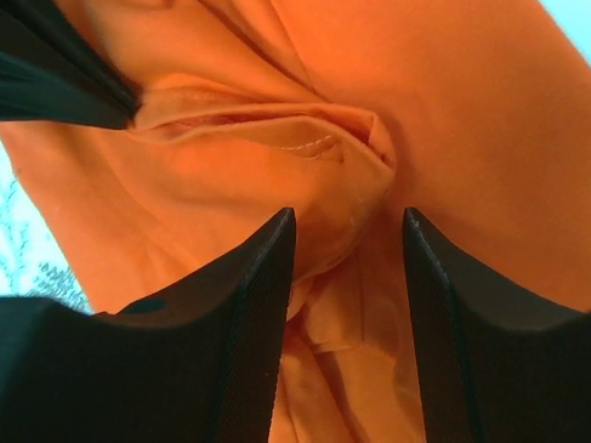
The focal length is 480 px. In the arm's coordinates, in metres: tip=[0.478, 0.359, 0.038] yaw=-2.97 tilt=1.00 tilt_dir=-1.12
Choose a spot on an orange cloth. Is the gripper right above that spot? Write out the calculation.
Orange cloth: at (342, 60)
Where the gripper would land: (349, 218)
Error right in the picture ≈ -0.005 m
Error up in the picture ≈ 0.053 m
Picture right, in the arm's axes = (cos(yaw), sin(yaw)) = (cos(-2.97), sin(-2.97)) = (-0.985, -0.171)
Picture up, in the arm's axes = (-sin(yaw), cos(yaw)) = (0.171, -0.985)
Move = error right × picture right + error up × picture up = -0.005 × (-0.985, -0.171) + 0.053 × (0.171, -0.985) = (0.014, -0.051) m
Target = tip + move = (0.478, 0.359) + (0.014, -0.051) = (0.492, 0.308) m
Distance to move = √(0.014² + (-0.051)²) = 0.053 m
Lined up (within 0.02 m)? 0.053 ≥ 0.02, so no
